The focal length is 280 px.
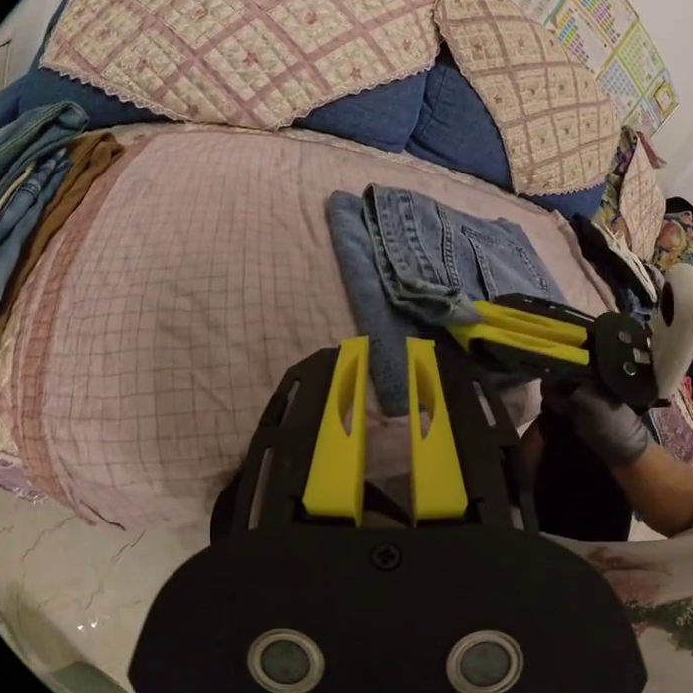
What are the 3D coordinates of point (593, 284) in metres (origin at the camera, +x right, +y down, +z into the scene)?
(0.954, -0.244, 0.802)

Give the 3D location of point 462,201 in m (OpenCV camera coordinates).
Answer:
(0.327, -0.426, 0.710)

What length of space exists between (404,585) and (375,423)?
0.289m

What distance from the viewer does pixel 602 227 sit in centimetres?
84.4

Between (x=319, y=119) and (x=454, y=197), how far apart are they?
450 mm

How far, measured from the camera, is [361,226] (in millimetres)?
458

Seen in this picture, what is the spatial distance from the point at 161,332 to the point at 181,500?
189mm

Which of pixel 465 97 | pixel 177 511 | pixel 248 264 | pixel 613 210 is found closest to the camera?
pixel 177 511

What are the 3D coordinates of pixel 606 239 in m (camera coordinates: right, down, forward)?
(1.051, -0.446, 0.776)

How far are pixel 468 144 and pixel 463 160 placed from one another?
0.063 meters

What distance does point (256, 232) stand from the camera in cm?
41.2

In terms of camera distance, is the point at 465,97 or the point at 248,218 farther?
the point at 465,97

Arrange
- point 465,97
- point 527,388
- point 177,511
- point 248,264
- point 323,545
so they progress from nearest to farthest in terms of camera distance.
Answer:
point 323,545 < point 177,511 < point 248,264 < point 527,388 < point 465,97

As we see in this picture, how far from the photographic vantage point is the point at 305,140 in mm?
638

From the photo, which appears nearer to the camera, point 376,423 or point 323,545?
point 323,545

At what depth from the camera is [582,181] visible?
2.928 feet

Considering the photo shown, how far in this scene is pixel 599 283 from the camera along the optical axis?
0.786m

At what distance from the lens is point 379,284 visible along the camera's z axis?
1.290 feet

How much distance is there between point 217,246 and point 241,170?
0.766 feet

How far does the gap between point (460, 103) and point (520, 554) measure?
3.620ft

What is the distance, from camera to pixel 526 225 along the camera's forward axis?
2.685 feet

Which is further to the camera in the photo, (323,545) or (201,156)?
(201,156)

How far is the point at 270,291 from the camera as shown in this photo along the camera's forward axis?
36.5cm
